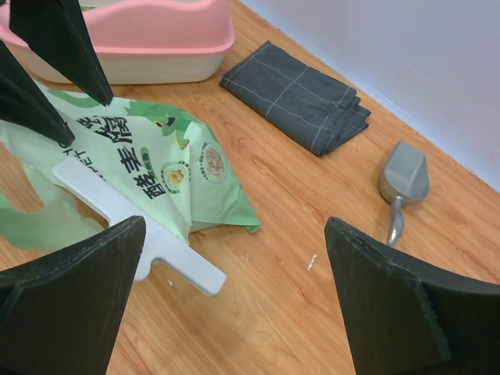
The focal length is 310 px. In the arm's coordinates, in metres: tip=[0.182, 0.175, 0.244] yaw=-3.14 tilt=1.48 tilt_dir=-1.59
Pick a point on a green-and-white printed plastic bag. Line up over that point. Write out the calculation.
Green-and-white printed plastic bag: at (157, 154)
Where the gripper would land: (208, 287)
Offset right in the image ≈ -0.061 m
Offset up in the image ≈ 0.136 m
Image right, in the arm's axes = (cos(yaw), sin(yaw)) = (cos(-3.14), sin(-3.14)) = (-1.000, -0.002)
Image up, in the arm's axes = (-sin(yaw), cos(yaw)) = (0.002, -1.000)
Move = offset right × image right + offset up × image up = -0.061 × (-1.000, -0.002) + 0.136 × (0.002, -1.000) = (0.061, -0.136) m
New position = tip + move = (0.182, 0.175) + (0.061, -0.136) = (0.243, 0.039) m
Distance to move = √(0.061² + (-0.136)²) = 0.149 m
Lined up before moving (within 0.02 m)? 0.149 ≥ 0.02, so no
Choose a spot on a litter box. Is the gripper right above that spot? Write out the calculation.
Litter box: at (148, 42)
Where the gripper would land: (208, 287)
Offset right in the image ≈ -0.111 m
Offset up in the image ≈ 0.360 m
Image right, in the arm's axes = (cos(yaw), sin(yaw)) = (cos(-3.14), sin(-3.14)) = (-1.000, -0.002)
Image up, in the arm's axes = (-sin(yaw), cos(yaw)) = (0.002, -1.000)
Move = offset right × image right + offset up × image up = -0.111 × (-1.000, -0.002) + 0.360 × (0.002, -1.000) = (0.112, -0.360) m
New position = tip + move = (0.182, 0.175) + (0.112, -0.360) = (0.294, -0.185) m
Distance to move = √(0.112² + (-0.360)²) = 0.377 m
Lined up (within 0.02 m)? 0.377 ≥ 0.02, so no
